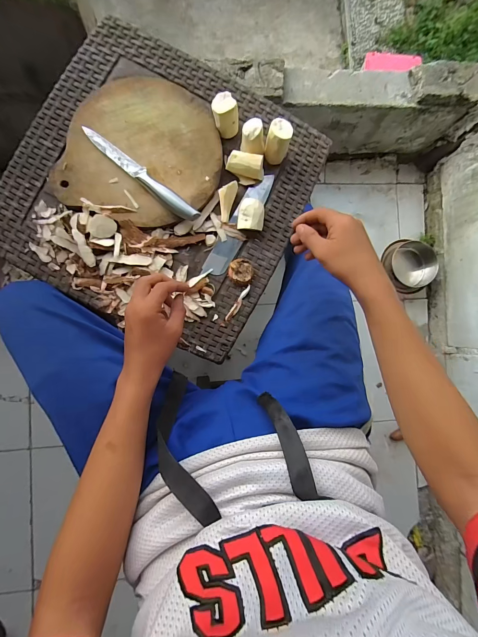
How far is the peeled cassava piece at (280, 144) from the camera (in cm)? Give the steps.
Edges: (284, 119), (271, 165)
Real span across the line of sight ≈ 7.8 cm
Span in pixels = sqrt((284 - 271)^2 + (165 - 119)^2) = 48 px
Focal length ≈ 290 px
Distance = focal length * real span / span in pixels = 290 * 7.8 / 48 = 47.1 cm
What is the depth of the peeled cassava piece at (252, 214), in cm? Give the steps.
Edges: (250, 197), (250, 231)
Real span across the line of sight ≈ 5.5 cm
Span in pixels = 231 - 197 = 34 px
Distance = focal length * real span / span in pixels = 290 * 5.5 / 34 = 46.9 cm
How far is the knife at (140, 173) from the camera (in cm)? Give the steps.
Edges: (82, 127), (195, 219)
Real span across the line of sight ≈ 22.5 cm
Span in pixels = sqrt((195 - 82)^2 + (219 - 127)^2) = 146 px
Distance = focal length * real span / span in pixels = 290 * 22.5 / 146 = 44.7 cm
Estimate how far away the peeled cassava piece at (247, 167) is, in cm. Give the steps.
Edges: (225, 165), (263, 165)
Real span across the line of sight ≈ 6.1 cm
Span in pixels = 263 - 225 = 38 px
Distance = focal length * real span / span in pixels = 290 * 6.1 / 38 = 46.6 cm
